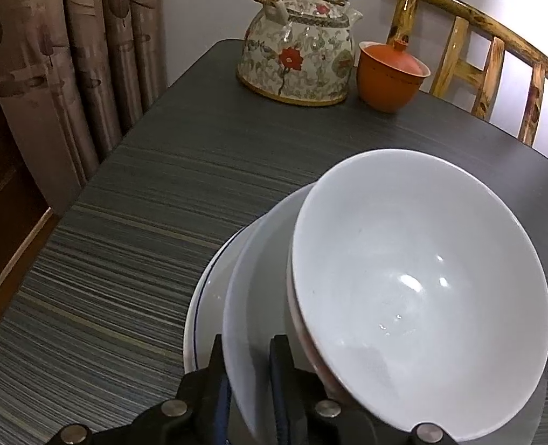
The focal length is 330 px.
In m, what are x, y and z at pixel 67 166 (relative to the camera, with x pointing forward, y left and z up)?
(0.633, 0.462, 0.137)

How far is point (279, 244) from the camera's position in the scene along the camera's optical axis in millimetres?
129

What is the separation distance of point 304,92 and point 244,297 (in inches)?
11.10

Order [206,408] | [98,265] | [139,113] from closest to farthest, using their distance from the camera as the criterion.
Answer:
[206,408]
[98,265]
[139,113]

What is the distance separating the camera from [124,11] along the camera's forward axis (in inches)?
21.79

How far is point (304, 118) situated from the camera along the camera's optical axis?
0.34m

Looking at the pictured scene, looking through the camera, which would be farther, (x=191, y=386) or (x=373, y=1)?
(x=373, y=1)

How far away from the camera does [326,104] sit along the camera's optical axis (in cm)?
35.5

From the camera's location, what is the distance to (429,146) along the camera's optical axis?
13.91 inches

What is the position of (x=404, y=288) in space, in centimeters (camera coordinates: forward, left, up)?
(14.0, -6.0, -2.9)

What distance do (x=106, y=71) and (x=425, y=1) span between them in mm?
668

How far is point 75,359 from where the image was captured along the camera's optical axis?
0.15 m

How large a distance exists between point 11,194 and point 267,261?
0.83 metres

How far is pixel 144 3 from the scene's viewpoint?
0.59 meters

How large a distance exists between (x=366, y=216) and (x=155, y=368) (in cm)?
13.3

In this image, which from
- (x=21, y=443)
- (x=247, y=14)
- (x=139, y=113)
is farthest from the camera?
(x=139, y=113)

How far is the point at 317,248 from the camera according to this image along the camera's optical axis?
0.11 m

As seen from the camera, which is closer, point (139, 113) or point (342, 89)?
point (342, 89)

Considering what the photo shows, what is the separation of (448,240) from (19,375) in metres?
0.24

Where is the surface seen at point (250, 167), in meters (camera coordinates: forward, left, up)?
(0.272, 0.019, 0.046)

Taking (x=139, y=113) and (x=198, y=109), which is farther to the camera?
(x=139, y=113)

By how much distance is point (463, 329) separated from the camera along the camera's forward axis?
5.05 inches

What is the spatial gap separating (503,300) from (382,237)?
0.07 m
